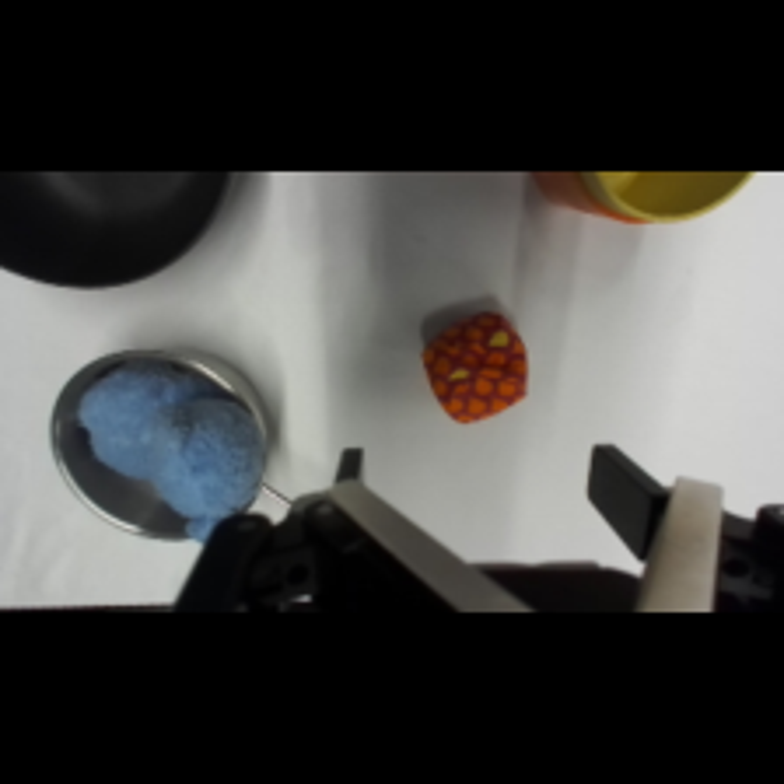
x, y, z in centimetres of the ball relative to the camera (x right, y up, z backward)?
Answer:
(4.7, 1.8, -24.6)
